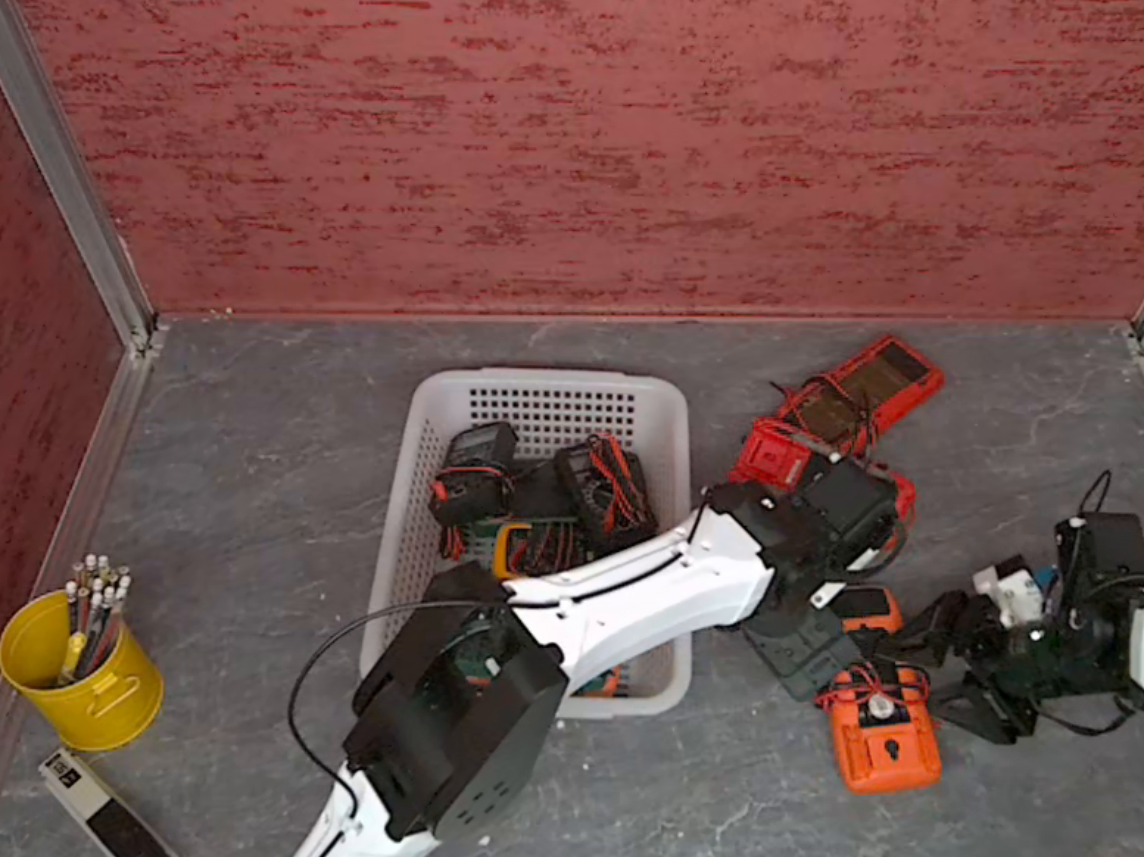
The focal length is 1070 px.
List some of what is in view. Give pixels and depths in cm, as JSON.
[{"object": "dark red flat multimeter", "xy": [866, 392], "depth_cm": 112.8}, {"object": "metal probes in cup", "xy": [97, 588], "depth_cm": 80.9}, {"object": "white black remote tester", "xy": [92, 806], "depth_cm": 83.1}, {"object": "yellow cup", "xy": [109, 707], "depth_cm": 85.8}]
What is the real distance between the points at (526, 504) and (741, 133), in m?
0.428
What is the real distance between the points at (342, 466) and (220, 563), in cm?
15.5
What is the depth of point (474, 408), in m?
1.059
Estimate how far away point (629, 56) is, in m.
1.002
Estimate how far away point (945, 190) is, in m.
1.129
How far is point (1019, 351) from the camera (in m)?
1.216
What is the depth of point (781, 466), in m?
1.038
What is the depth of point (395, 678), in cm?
58.3
